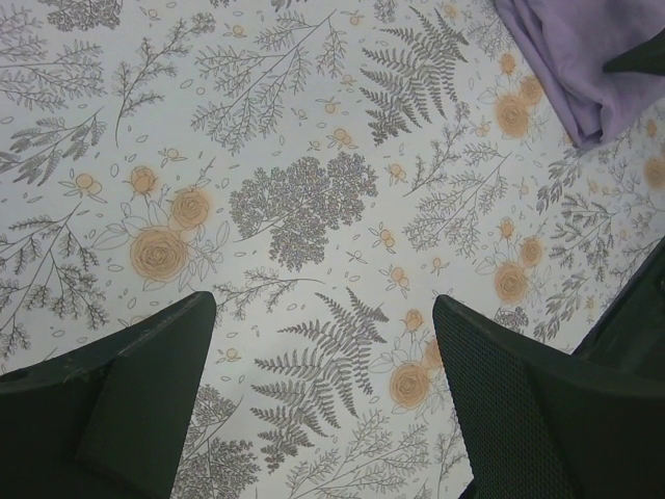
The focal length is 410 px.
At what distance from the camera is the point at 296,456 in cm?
32.5

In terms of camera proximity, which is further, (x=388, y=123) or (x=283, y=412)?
(x=388, y=123)

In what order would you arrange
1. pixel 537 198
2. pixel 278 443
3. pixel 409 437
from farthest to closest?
pixel 537 198
pixel 409 437
pixel 278 443

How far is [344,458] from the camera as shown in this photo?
0.337m

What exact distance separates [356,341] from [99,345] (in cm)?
27.1

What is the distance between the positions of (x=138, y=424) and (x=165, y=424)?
1.7 centimetres

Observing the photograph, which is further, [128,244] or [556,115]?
[556,115]

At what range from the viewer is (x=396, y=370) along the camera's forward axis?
358 mm

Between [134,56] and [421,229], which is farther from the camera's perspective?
[421,229]

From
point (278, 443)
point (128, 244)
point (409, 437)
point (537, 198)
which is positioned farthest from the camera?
point (537, 198)

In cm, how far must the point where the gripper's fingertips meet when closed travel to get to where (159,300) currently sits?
19.2

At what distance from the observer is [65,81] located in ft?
0.941

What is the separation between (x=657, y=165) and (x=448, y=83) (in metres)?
0.304

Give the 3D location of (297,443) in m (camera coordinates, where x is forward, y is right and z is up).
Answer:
(0.326, -0.021, -0.152)

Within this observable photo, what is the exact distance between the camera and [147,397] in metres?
0.096

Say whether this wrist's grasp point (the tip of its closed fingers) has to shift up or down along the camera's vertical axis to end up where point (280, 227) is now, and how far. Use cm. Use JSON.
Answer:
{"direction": "up", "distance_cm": 3.9}

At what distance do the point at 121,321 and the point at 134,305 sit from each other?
0.015 metres

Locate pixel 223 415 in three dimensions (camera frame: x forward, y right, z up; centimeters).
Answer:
(30.9, -7.6, -12.3)

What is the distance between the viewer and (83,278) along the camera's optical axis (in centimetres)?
28.3

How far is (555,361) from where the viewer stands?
0.277 ft

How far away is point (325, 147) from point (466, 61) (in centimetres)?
18.1

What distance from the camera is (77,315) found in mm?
281

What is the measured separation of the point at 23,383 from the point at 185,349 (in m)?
0.055

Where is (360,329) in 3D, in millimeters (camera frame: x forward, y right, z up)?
(349, 30, -65)

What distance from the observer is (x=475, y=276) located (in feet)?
1.282

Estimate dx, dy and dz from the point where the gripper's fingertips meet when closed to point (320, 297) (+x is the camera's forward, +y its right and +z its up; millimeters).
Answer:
(189, -2, -19)

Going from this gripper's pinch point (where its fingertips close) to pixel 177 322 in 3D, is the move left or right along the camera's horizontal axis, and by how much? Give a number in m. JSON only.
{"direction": "left", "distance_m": 0.040}
